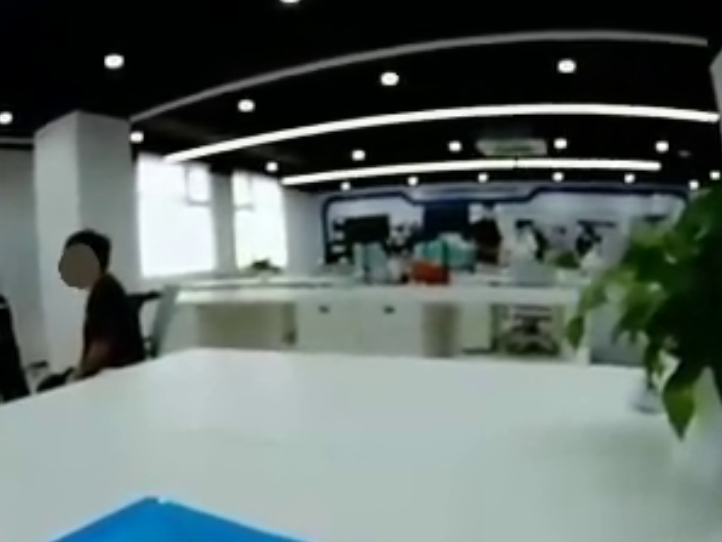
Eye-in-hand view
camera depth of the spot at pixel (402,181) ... 565 centimetres
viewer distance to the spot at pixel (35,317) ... 409 centimetres
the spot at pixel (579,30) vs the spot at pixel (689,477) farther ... The spot at pixel (579,30)
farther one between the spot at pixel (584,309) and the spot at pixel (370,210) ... The spot at pixel (370,210)
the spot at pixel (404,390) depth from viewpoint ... 90 centimetres
